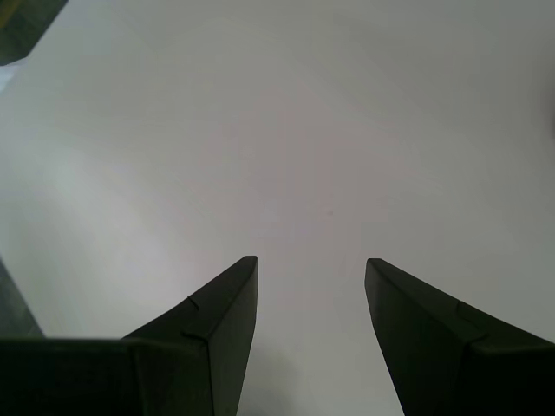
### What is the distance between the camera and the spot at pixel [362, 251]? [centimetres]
about 32.4 cm

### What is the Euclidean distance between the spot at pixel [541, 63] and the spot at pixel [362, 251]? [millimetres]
about 230 mm

